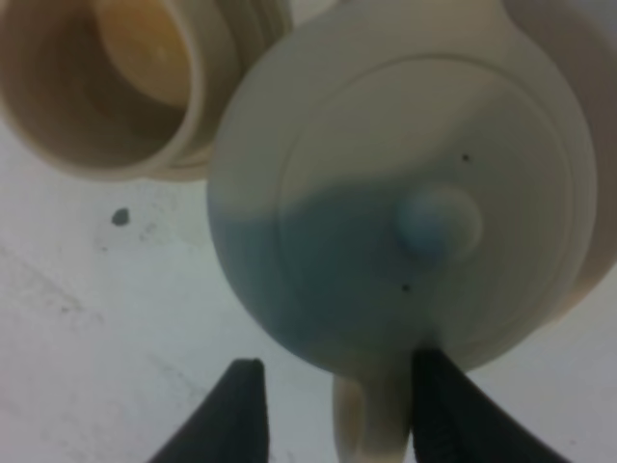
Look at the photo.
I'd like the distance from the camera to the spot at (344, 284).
Along the camera's viewing axis, the spot at (344, 284) is 11.6 centimeters out.
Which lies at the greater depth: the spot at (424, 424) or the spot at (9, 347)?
Between the spot at (9, 347) and the spot at (424, 424), the one that lies farther from the camera is the spot at (9, 347).
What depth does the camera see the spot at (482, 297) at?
The depth at the spot at (482, 297) is 11.8 centimeters.
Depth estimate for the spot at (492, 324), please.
In this image, the depth of the spot at (492, 324) is roughly 12.0 centimeters.
